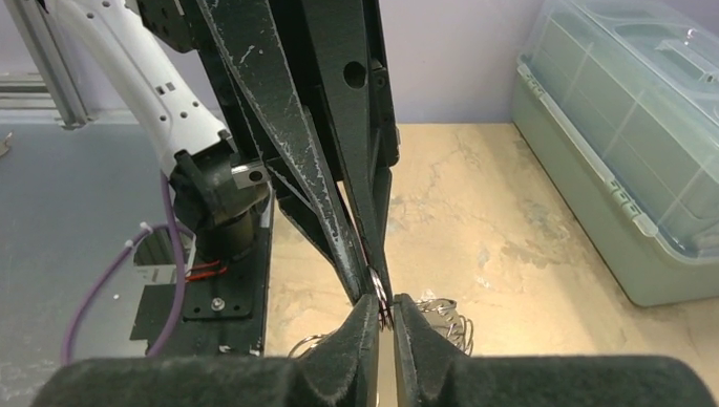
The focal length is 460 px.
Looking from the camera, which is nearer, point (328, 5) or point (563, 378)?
point (563, 378)

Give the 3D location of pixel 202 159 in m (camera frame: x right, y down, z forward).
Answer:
(-0.148, -0.041, 0.441)

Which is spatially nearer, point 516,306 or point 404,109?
point 516,306

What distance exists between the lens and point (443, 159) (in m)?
0.693

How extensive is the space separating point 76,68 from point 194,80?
0.521 ft

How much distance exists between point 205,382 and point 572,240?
0.622 meters

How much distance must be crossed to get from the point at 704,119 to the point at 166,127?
0.515 m

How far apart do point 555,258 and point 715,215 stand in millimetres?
191

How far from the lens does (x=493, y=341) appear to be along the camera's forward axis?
476 mm

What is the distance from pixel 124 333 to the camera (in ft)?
1.537

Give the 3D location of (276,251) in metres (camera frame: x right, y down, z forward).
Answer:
(-0.099, 0.058, 0.558)

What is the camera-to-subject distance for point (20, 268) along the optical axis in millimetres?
521

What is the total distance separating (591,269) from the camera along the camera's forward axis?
0.548 m

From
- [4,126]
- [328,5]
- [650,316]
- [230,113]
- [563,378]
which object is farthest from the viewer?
[4,126]

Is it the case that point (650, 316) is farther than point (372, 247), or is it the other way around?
point (650, 316)

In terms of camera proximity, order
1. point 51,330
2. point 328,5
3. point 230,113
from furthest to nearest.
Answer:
point 51,330
point 230,113
point 328,5

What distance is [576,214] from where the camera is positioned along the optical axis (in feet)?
1.972

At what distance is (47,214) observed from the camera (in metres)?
0.580

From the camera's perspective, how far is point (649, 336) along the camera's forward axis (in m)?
0.482

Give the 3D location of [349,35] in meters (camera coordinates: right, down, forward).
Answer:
(-0.003, -0.057, 0.156)

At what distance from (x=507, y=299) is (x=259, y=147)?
0.409 metres

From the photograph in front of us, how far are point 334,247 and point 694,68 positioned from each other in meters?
0.540

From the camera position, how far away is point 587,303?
0.512m
